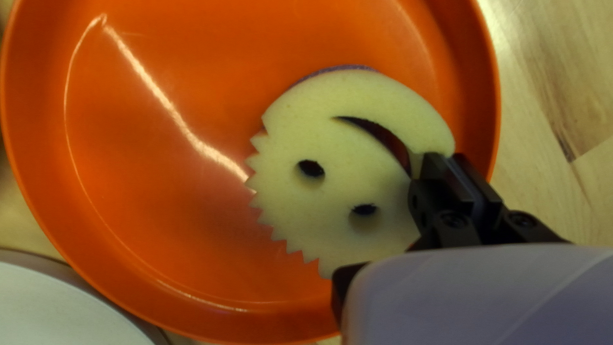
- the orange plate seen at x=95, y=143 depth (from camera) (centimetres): 19.2
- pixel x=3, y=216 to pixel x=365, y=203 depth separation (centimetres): 4.1
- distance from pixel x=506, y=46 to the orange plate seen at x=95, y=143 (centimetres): 23.3
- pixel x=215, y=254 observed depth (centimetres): 22.4
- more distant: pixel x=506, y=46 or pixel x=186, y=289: pixel x=186, y=289
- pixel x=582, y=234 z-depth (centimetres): 23.0
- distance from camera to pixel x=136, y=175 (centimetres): 20.1
